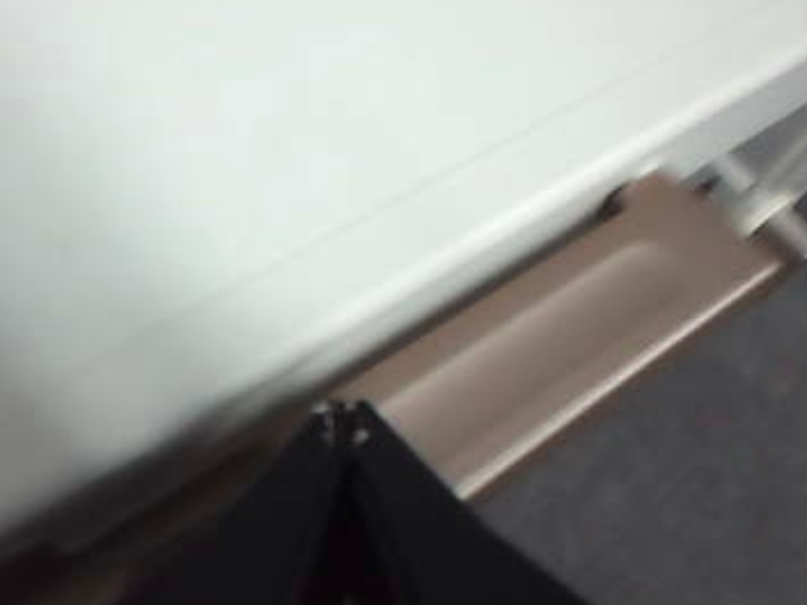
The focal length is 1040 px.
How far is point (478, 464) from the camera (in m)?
0.149
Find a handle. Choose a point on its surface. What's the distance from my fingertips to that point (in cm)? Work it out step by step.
Where the fingertips would meet: pixel (354, 478), depth ≈ 12.3 cm
Handle: pixel (578, 328), depth ≈ 16.6 cm
Ahead = object depth - fingertip depth = 16.6 - 12.3 = 4.3 cm
Right of the fingertips ≈ 3.6 cm
Down from the fingertips ≈ -1.4 cm
Straight-line distance = √(ahead² + right² + down²) = √(4.3² + 3.6² + (-1.4)²) = 5.8 cm
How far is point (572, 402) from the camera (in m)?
0.158
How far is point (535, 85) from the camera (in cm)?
17.8
